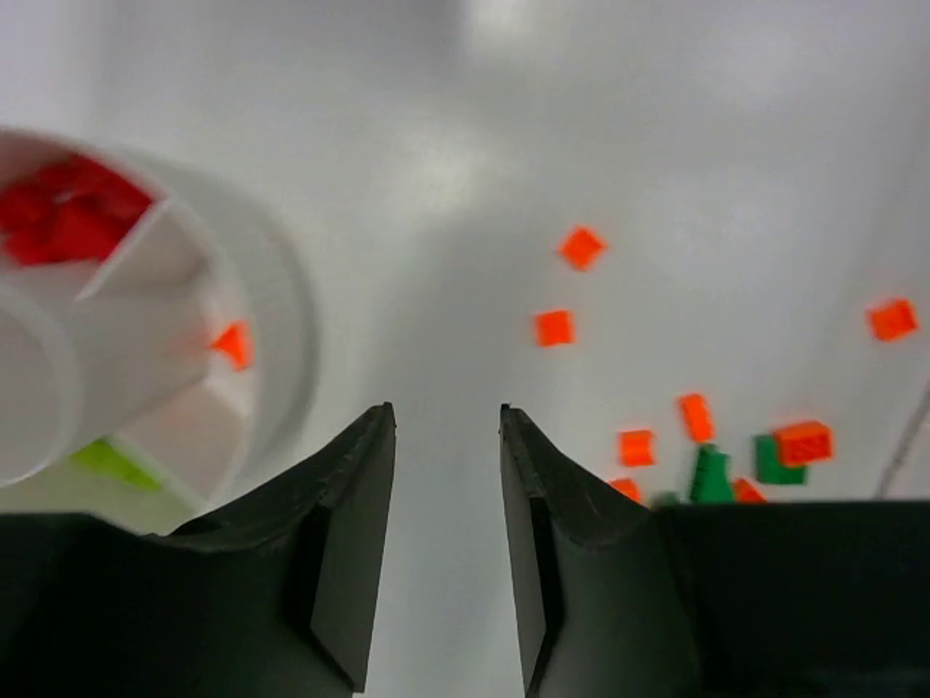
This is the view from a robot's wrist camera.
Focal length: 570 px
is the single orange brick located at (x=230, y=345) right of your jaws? No
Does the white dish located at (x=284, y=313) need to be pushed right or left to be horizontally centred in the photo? right
